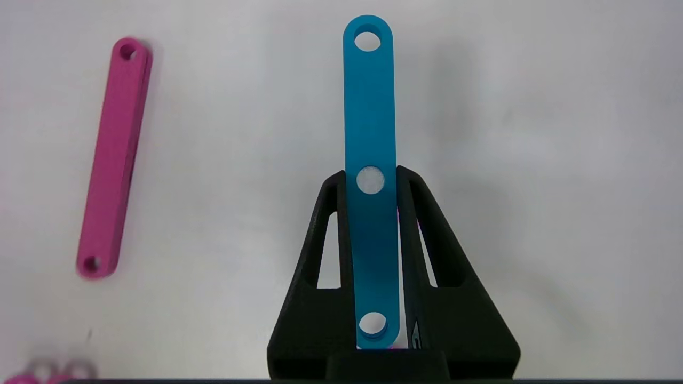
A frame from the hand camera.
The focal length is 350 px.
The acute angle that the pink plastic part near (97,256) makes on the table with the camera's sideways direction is 82 degrees.
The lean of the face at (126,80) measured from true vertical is 88 degrees.
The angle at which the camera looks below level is 84 degrees.
